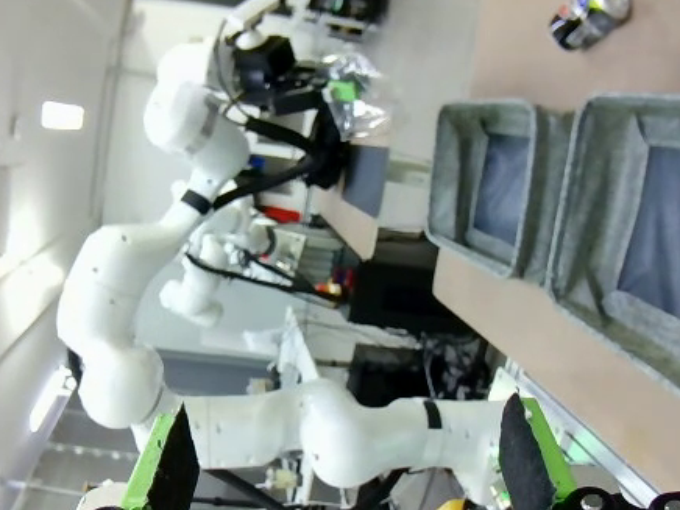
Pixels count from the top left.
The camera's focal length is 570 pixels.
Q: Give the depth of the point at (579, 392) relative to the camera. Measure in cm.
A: 61.0 centimetres
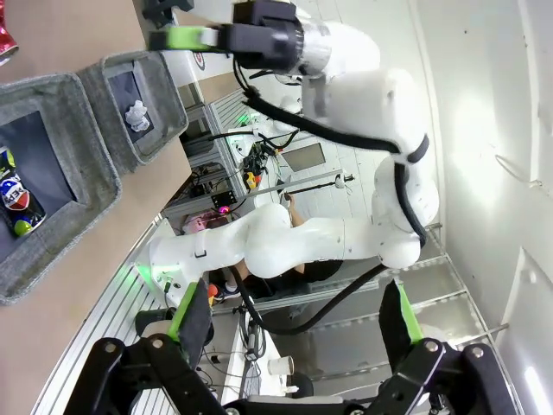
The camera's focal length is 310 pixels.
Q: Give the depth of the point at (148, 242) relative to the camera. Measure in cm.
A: 84.2 centimetres
